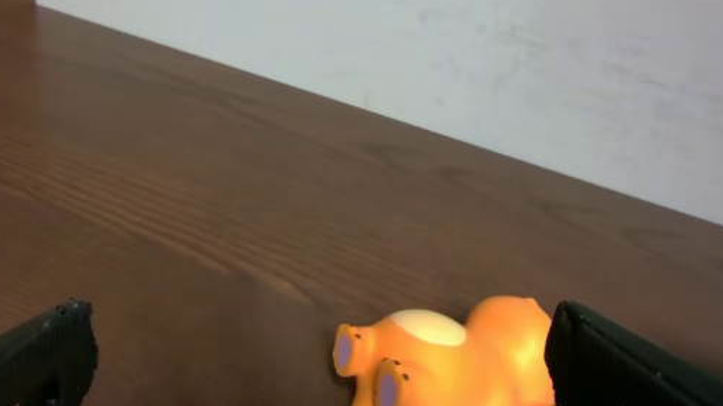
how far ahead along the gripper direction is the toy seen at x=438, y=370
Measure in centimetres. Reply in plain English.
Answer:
The gripper's remaining advance to be level with the toy seen at x=438, y=370 is 8.1 centimetres.
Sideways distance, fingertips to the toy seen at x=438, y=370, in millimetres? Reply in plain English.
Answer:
To be in line with the toy seen at x=438, y=370, the fingertips should slide 58 millimetres right.
